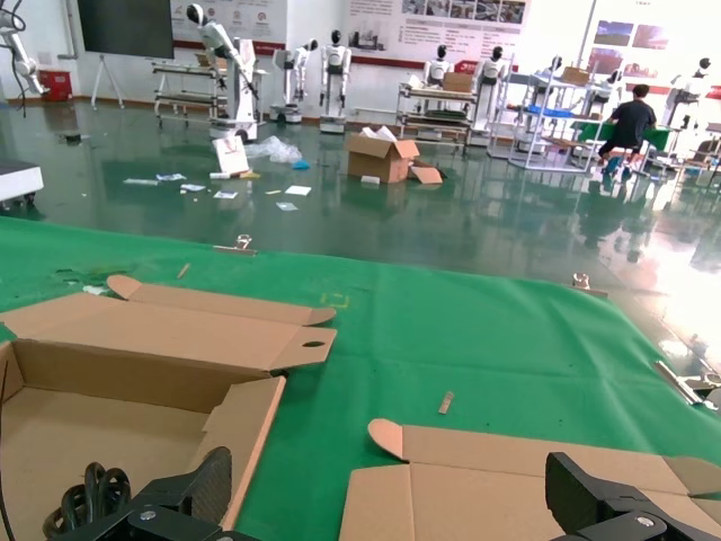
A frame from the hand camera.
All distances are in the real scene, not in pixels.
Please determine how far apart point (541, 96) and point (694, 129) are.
1.72 m

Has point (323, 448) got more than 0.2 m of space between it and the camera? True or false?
true

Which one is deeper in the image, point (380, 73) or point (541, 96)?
point (380, 73)

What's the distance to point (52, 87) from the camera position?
5.84 m

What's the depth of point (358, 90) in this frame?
6.23 m

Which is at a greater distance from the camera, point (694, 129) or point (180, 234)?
point (694, 129)

